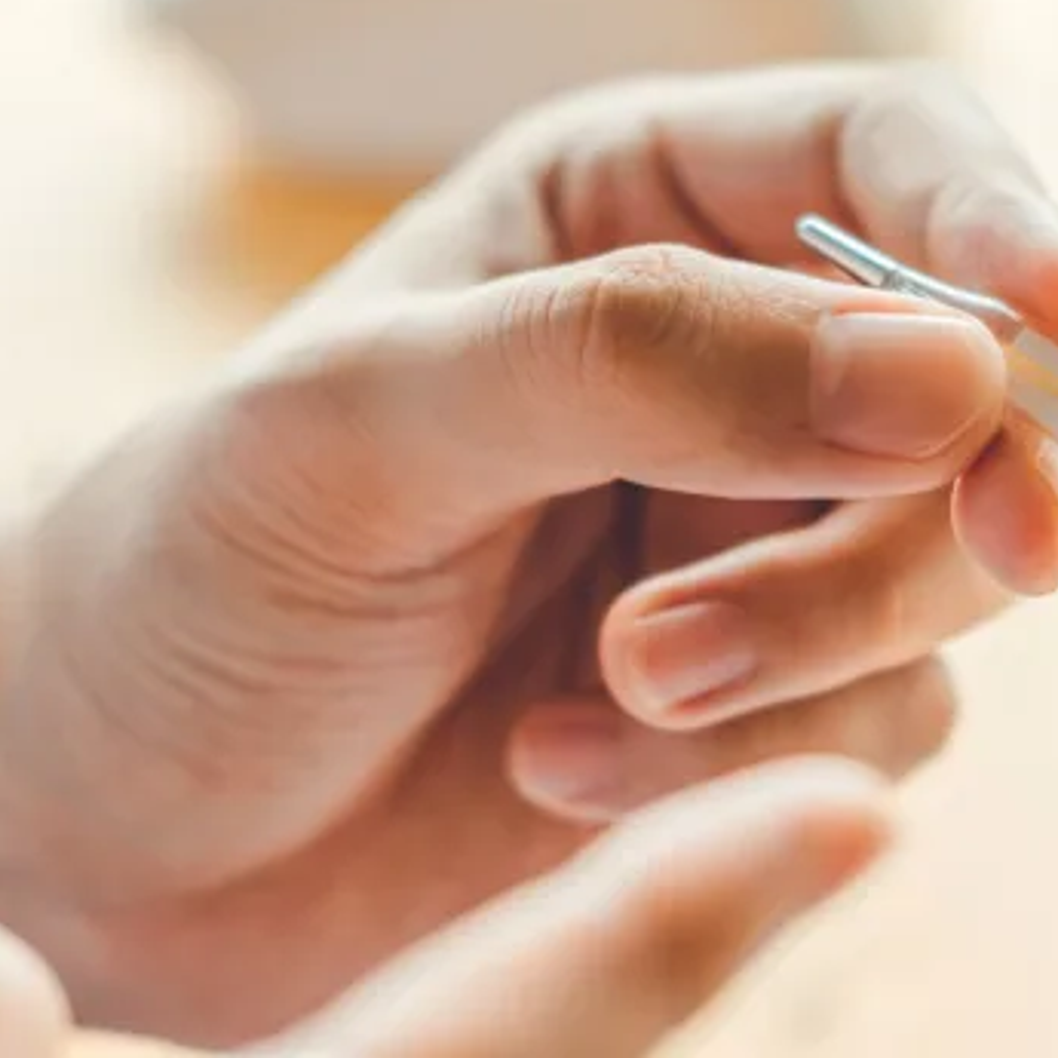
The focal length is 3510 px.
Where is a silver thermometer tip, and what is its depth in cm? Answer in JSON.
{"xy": [903, 277], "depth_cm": 32.9}
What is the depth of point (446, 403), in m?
0.324
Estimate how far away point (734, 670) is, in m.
0.336
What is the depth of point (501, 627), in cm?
37.5
